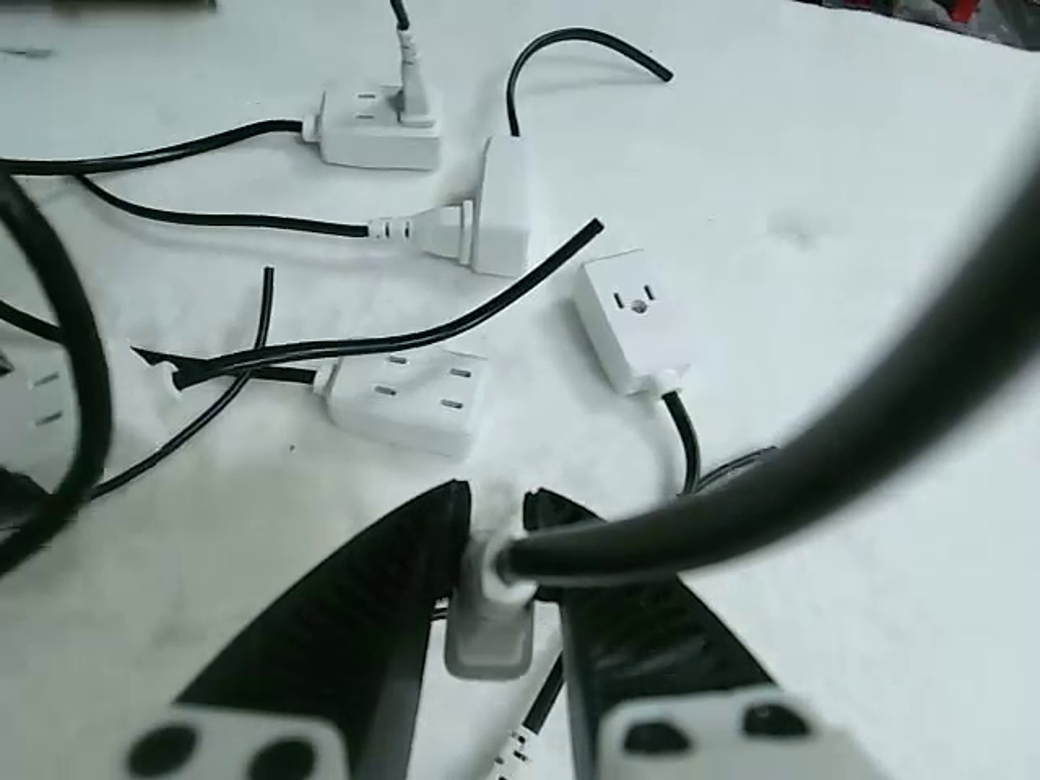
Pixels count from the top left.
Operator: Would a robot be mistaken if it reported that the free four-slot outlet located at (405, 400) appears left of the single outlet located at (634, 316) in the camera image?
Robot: no
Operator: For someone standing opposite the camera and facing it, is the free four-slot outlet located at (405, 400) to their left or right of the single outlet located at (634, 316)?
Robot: right
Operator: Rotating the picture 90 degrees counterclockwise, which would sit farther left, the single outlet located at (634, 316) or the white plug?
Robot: the single outlet
